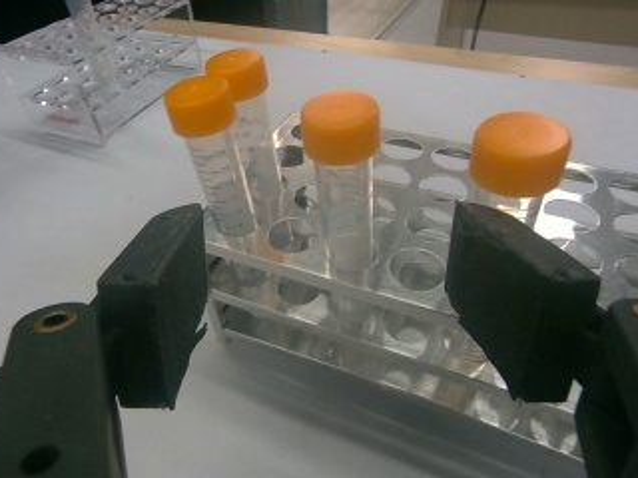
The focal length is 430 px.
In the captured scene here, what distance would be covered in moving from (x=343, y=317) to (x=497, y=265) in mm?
93

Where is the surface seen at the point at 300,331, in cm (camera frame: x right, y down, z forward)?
(-0.9, 4.3, 20.1)

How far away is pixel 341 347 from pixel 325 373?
1.8 cm

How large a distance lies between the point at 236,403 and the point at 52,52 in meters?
0.29

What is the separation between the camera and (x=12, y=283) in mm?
245

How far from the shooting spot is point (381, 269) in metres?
0.15

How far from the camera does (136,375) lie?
0.237 feet

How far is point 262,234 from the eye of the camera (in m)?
0.16

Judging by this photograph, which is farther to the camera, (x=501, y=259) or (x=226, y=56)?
(x=226, y=56)

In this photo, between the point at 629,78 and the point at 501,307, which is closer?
the point at 501,307

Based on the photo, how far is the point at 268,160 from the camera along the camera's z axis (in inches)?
6.67

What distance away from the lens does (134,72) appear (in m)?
0.37

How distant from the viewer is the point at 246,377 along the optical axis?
0.662 feet

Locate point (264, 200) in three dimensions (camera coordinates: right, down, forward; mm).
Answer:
(-22, -16, 174)

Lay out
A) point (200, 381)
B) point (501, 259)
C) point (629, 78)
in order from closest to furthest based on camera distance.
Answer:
point (501, 259), point (200, 381), point (629, 78)

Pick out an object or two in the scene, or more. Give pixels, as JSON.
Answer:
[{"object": "metal rack", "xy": [631, 218]}]

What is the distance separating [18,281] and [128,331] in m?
0.23

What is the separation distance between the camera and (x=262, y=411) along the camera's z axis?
7.48 inches
